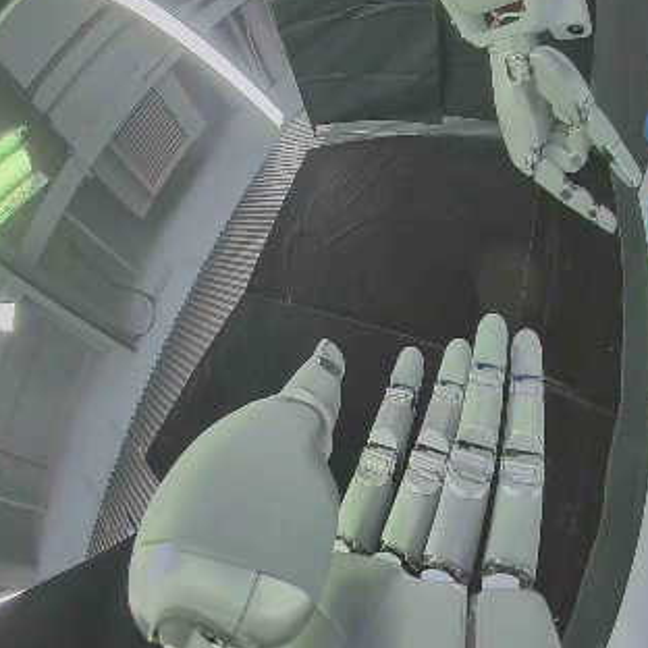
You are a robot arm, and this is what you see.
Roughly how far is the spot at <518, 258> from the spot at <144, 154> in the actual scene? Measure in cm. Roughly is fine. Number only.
216

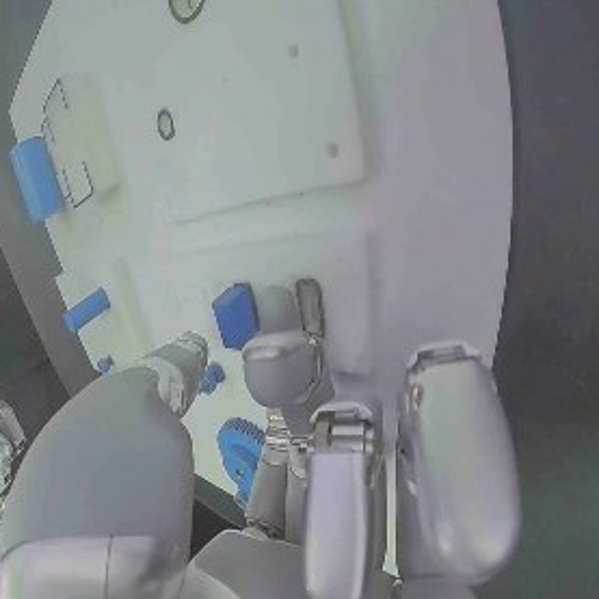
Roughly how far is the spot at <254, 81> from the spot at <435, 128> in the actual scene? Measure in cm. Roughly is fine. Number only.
7

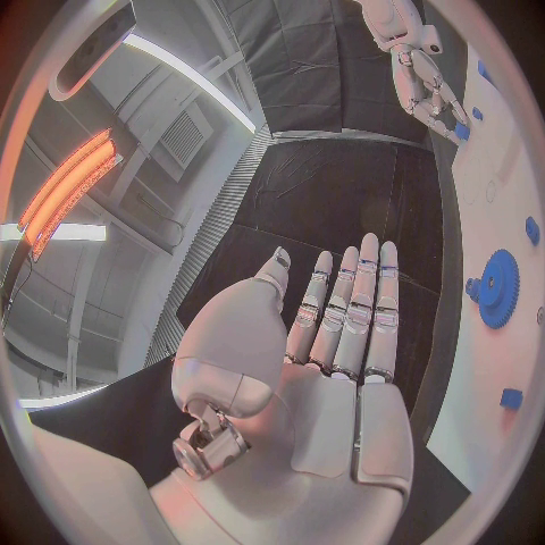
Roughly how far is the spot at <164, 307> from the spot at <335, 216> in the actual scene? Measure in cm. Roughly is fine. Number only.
155

